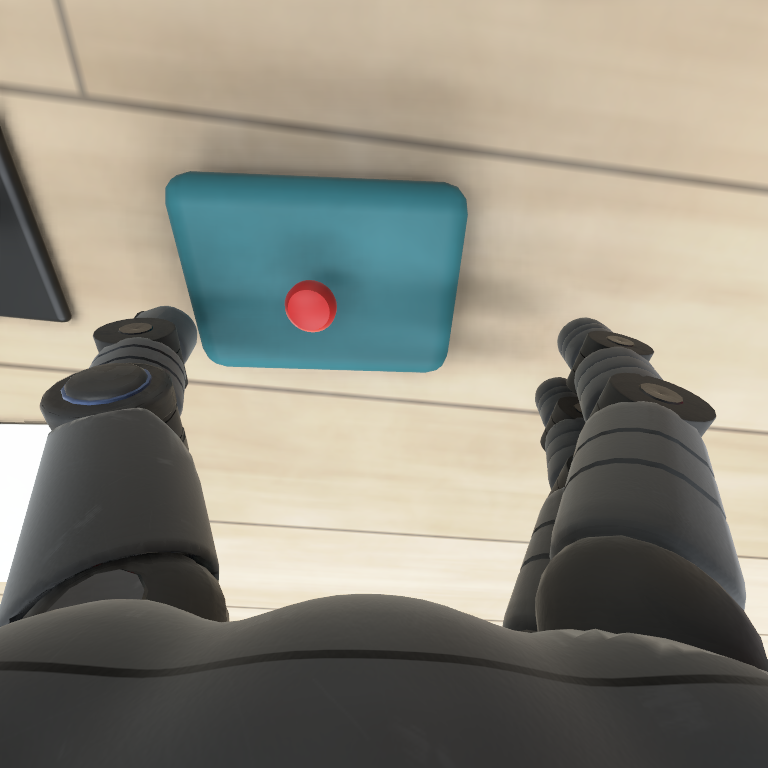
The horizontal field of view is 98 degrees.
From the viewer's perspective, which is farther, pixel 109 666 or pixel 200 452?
pixel 200 452

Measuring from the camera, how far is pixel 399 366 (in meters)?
0.174

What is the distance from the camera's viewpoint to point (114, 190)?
162 mm

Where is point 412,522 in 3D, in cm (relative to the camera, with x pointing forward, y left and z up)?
(28.8, -2.5, -11.9)

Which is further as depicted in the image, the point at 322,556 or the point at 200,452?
the point at 322,556

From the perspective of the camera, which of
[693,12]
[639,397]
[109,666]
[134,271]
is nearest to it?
[109,666]

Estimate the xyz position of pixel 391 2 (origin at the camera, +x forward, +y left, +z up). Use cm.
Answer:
(13.1, -0.3, 14.9)

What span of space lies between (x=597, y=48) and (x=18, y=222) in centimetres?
27.2

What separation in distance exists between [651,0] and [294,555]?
0.405 m

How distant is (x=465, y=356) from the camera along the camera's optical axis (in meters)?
0.208

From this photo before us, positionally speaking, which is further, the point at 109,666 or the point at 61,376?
the point at 61,376

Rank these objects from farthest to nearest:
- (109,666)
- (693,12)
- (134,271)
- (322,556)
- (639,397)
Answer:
1. (322,556)
2. (134,271)
3. (693,12)
4. (639,397)
5. (109,666)

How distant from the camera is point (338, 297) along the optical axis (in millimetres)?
154

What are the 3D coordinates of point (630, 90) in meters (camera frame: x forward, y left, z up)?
(0.144, -0.106, 0.126)

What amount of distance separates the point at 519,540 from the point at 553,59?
324 millimetres

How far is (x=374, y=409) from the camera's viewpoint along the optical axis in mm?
228

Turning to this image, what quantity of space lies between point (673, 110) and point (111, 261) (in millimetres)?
280

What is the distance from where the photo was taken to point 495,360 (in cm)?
21.0

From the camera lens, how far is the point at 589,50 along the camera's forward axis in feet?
0.451

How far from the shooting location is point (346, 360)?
0.171 m

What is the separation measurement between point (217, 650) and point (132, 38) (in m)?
0.213

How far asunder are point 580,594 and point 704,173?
0.214m

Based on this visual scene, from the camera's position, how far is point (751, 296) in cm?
19.0
